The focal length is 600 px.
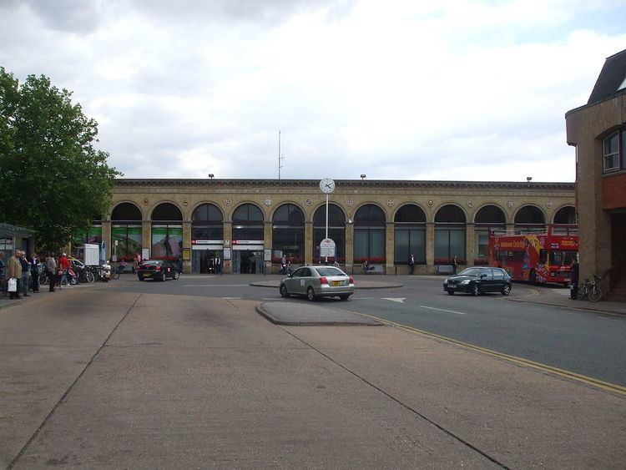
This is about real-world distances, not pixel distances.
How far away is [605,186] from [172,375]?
22165 mm

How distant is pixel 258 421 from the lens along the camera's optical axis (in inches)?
242

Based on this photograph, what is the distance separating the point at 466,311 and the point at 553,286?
21.3 meters

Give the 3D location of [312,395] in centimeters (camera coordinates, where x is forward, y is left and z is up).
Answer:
(734, 1, -195)

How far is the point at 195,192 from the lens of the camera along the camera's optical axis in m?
54.7

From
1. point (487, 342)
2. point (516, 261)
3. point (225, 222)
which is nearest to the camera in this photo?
point (487, 342)

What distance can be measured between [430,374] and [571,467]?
12.7 ft

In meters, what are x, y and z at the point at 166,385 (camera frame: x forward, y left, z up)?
(7.79, 1.89, -1.94)

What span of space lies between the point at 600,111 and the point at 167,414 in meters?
24.1

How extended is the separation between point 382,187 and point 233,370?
47.6m

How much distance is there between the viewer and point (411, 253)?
55.9 meters

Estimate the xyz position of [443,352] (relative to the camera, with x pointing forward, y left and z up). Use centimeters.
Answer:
(1089, -236, -213)

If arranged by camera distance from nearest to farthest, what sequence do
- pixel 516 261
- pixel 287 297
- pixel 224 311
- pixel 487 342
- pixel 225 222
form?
pixel 487 342
pixel 224 311
pixel 287 297
pixel 516 261
pixel 225 222

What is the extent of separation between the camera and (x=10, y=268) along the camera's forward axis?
20500 mm

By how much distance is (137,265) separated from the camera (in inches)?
1964

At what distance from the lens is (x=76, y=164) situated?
32.9 meters

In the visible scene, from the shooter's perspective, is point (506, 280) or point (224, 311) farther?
point (506, 280)

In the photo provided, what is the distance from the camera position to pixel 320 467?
4.84 meters

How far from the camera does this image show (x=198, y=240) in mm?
54688

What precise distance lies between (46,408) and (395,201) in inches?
1982

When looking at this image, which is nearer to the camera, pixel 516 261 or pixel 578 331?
pixel 578 331

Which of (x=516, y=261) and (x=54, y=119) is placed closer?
(x=54, y=119)

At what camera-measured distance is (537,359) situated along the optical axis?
34.6 ft
